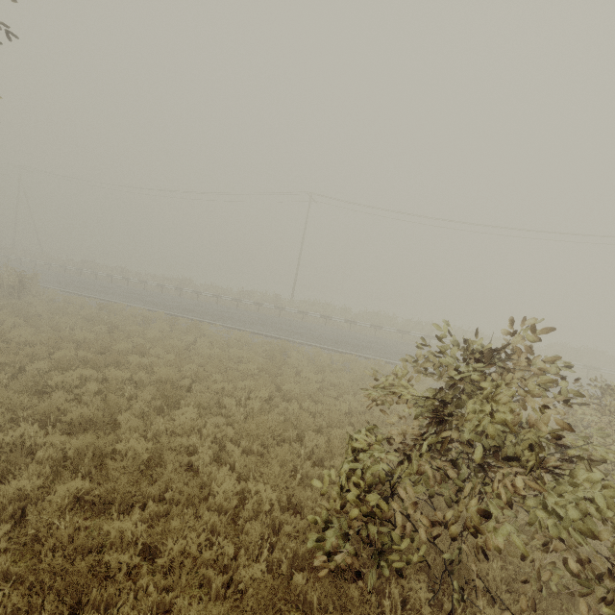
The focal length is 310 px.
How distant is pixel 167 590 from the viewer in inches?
151

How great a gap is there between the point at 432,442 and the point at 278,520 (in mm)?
2974

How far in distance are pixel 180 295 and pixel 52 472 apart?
81.3 ft

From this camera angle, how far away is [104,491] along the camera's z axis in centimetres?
477

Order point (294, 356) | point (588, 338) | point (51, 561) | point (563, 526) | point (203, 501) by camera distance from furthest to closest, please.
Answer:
point (588, 338)
point (294, 356)
point (203, 501)
point (51, 561)
point (563, 526)

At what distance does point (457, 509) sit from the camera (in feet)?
10.2

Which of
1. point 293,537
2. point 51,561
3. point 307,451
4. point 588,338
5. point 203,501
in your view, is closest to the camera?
point 51,561

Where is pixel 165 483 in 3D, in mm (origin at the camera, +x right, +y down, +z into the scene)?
(-2452, 3051, 5320)

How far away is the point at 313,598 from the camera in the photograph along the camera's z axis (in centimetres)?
372

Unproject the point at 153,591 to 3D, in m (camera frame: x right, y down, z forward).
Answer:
(-1.78, 3.28, 3.55)

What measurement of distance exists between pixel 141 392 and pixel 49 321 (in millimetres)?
7921

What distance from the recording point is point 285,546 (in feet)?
14.4

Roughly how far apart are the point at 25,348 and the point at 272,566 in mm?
9621

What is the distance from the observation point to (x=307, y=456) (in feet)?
23.1

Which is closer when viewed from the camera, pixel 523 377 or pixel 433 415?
pixel 523 377

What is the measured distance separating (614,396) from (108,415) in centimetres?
1204

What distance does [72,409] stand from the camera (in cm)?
694

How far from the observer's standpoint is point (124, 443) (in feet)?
19.6

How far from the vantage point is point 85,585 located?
3355mm

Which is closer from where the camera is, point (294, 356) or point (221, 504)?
point (221, 504)

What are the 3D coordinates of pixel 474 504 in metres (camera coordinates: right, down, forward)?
(1.60, 1.89, 2.96)

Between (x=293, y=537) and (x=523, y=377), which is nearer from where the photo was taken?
(x=523, y=377)
